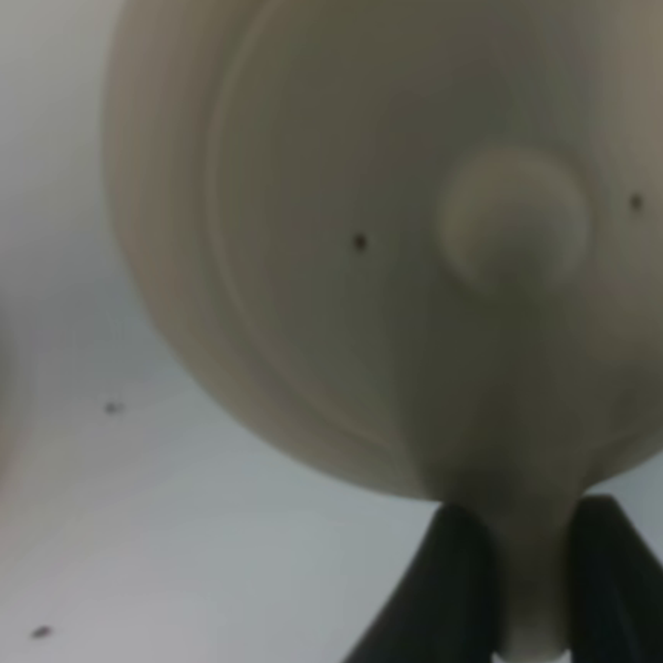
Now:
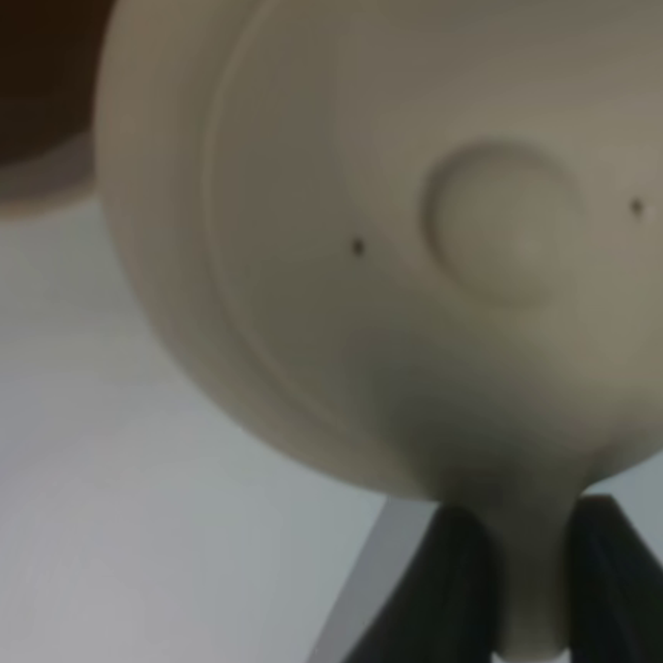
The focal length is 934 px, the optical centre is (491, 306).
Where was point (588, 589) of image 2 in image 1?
on the gripper
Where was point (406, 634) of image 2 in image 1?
on the gripper
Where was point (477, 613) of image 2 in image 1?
on the gripper
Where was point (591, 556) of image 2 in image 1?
on the gripper
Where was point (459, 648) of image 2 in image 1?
on the gripper
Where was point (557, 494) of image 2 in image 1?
on the gripper
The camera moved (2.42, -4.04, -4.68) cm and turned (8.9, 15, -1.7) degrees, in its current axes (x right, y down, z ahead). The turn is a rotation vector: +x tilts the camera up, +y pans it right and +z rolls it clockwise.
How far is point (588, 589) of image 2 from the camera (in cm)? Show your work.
Match in image 1: it moves with the camera, so can't triangulate
Estimated depth ≈ 9.6 cm
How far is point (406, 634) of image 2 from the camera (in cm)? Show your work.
Match in image 1: it moves with the camera, so can't triangulate
Estimated depth ≈ 8.6 cm
